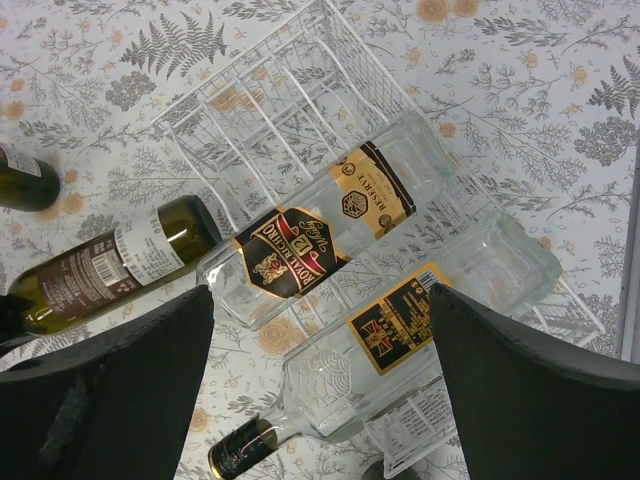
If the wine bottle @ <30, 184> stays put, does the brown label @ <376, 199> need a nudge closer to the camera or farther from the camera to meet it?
farther
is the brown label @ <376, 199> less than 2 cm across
No
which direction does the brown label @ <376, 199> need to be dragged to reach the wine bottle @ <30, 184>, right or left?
left
